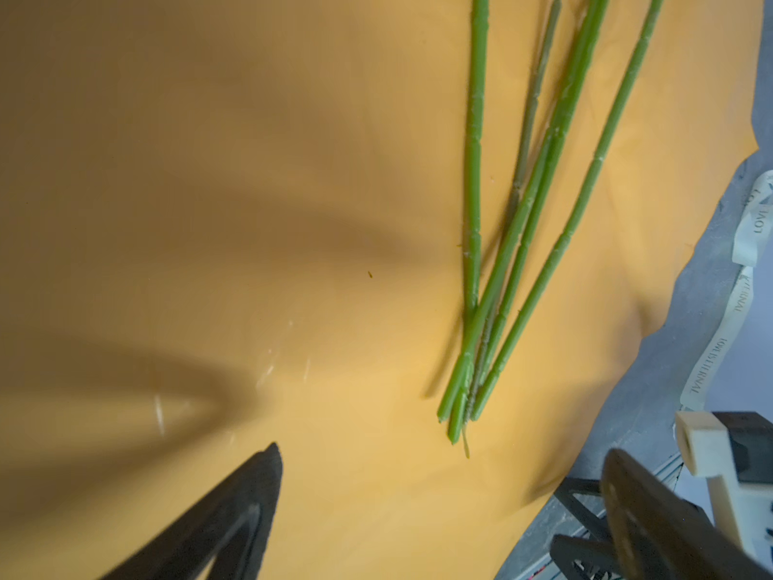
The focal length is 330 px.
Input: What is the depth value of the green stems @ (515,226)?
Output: 15.7 cm
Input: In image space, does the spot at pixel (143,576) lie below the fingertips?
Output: yes
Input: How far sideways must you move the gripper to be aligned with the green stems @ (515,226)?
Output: right by 4.2 cm
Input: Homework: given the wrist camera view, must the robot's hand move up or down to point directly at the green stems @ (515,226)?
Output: up
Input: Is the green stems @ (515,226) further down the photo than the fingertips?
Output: no
